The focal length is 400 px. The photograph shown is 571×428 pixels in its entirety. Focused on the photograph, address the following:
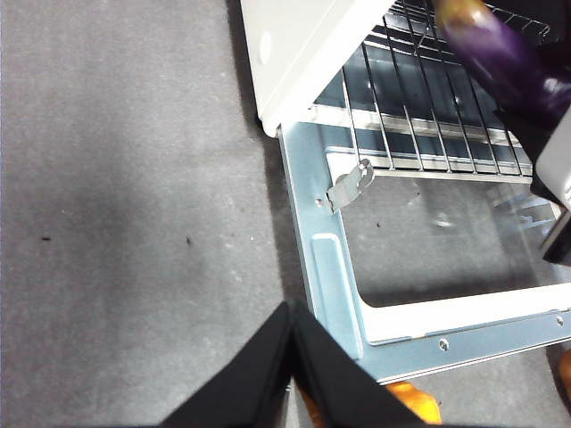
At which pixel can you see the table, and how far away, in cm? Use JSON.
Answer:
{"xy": [133, 179], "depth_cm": 24.6}

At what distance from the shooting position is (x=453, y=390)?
0.290 meters

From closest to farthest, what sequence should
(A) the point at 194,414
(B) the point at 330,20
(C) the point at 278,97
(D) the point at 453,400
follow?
(A) the point at 194,414 < (B) the point at 330,20 < (C) the point at 278,97 < (D) the point at 453,400

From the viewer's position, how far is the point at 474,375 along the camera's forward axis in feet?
0.992

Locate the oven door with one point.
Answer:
[427, 294]

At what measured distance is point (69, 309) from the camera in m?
0.208

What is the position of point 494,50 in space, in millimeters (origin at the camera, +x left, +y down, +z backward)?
(-117, -95, -236)

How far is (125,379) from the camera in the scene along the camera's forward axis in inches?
8.14

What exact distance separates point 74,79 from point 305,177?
0.512 ft

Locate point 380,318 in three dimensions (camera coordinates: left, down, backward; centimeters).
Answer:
(-5.2, 6.2, -24.1)

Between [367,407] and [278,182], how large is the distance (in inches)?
9.12

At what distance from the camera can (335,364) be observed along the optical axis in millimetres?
83

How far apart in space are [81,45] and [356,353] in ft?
0.842

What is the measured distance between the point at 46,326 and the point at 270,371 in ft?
0.543

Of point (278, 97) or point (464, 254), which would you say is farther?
point (464, 254)

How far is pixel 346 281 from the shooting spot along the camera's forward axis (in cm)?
23.6

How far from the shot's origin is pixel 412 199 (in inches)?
13.50

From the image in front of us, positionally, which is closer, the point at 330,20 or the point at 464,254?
the point at 330,20

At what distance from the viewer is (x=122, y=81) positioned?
0.267 m
